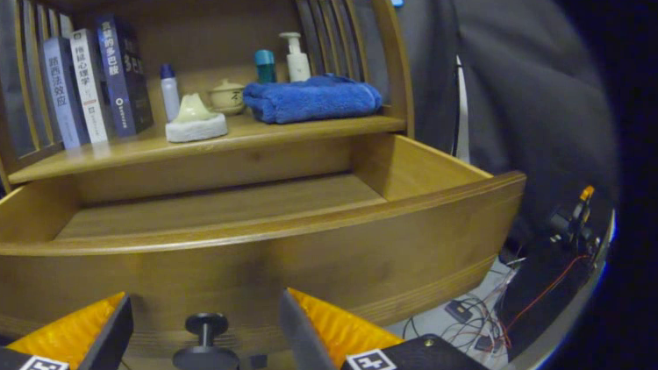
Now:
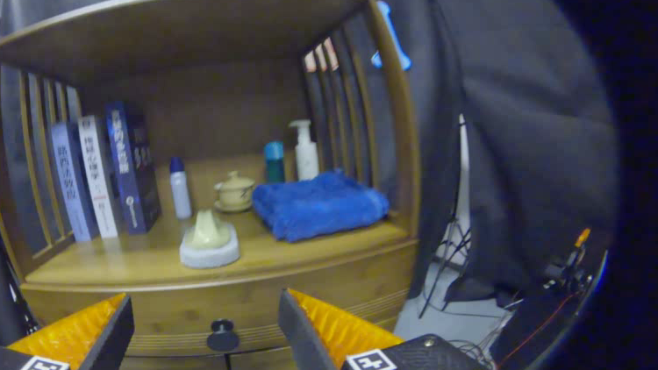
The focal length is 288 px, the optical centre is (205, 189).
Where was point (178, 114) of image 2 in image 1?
[169, 31]
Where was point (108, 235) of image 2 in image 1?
[98, 139]
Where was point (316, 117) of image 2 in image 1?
[307, 36]
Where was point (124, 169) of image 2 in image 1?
[113, 72]
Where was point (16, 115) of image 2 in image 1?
[10, 49]
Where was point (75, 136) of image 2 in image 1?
[67, 48]
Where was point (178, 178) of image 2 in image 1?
[169, 83]
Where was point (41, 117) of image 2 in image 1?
[34, 34]
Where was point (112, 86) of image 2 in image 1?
[104, 10]
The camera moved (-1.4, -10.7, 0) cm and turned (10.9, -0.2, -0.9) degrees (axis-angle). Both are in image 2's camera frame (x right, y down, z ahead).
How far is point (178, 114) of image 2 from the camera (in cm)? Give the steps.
In image 1: (169, 31)
Lens distortion: too large to triangulate
Depth by eye: about 62.5 cm
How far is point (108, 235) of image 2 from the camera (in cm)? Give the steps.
In image 1: (98, 139)
Lens distortion: too large to triangulate
Depth by eye: about 50.2 cm
